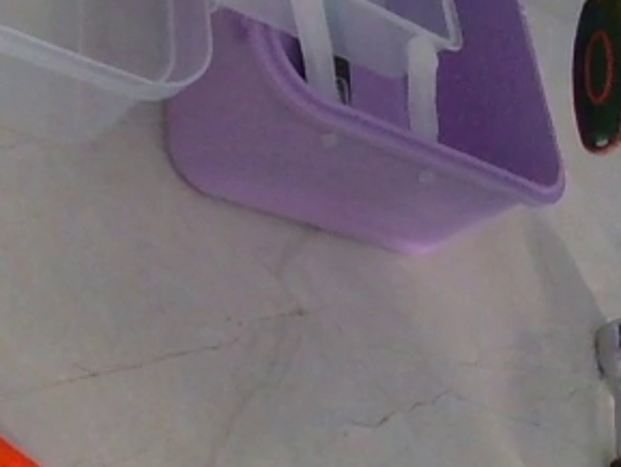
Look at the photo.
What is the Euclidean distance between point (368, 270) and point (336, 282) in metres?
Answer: Roughly 0.022 meters
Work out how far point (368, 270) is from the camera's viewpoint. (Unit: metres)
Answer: Roughly 0.364 meters
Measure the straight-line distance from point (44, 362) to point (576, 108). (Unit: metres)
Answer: Roughly 0.246 meters
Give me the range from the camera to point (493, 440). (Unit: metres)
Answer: Roughly 0.370 meters
